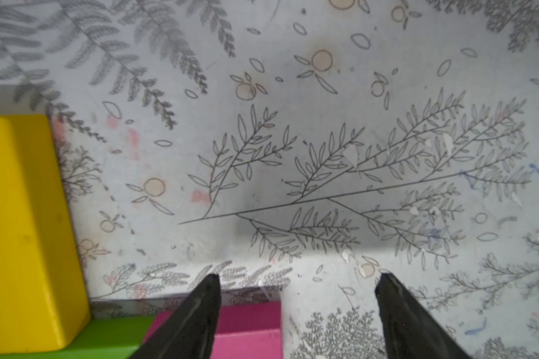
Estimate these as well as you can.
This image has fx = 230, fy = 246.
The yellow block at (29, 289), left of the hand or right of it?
left

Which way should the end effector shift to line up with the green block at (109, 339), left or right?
left

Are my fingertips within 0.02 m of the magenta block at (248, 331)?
no

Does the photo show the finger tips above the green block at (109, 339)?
yes

